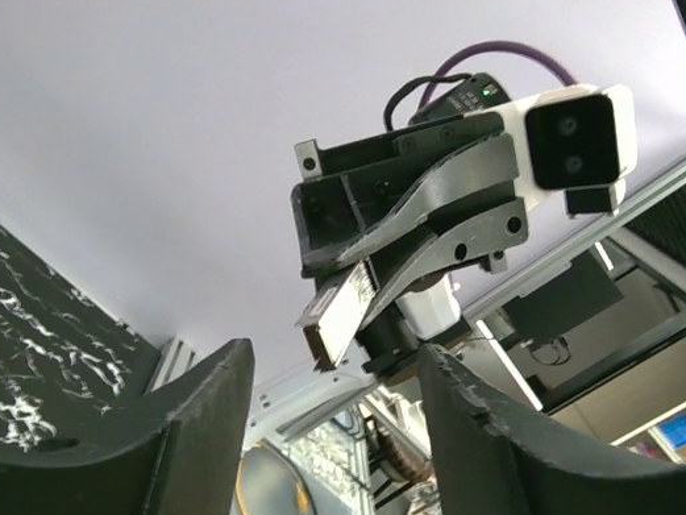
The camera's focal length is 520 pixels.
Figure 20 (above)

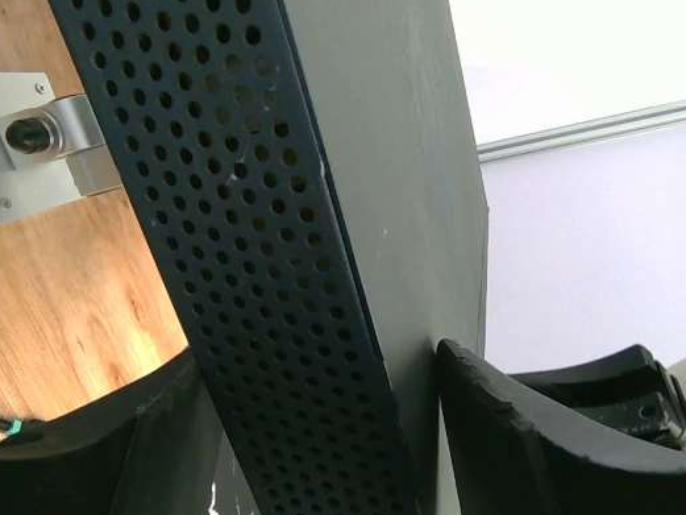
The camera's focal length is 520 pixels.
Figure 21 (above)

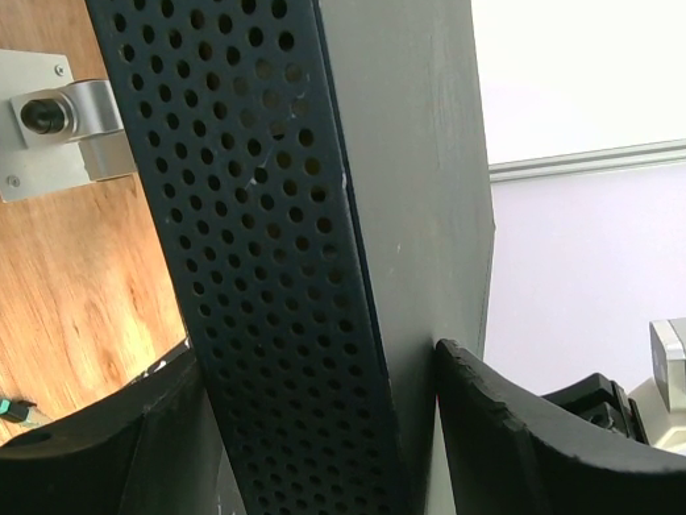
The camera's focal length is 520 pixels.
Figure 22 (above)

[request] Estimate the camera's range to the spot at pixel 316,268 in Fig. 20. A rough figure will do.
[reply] 16cm
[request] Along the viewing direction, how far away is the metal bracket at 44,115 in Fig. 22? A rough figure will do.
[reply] 34cm
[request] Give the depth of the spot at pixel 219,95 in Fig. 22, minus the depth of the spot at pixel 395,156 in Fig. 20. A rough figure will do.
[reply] -15cm
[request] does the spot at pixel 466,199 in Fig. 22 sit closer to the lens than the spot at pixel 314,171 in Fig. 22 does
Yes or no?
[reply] No
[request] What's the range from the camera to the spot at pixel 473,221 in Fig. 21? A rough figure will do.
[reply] 34cm
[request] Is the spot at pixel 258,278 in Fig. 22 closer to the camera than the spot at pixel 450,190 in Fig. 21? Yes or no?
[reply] Yes
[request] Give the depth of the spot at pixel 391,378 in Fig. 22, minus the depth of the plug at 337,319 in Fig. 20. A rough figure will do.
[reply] -4cm
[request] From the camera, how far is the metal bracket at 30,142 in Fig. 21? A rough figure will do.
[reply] 34cm
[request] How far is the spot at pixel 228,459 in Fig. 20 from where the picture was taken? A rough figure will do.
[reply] 11cm
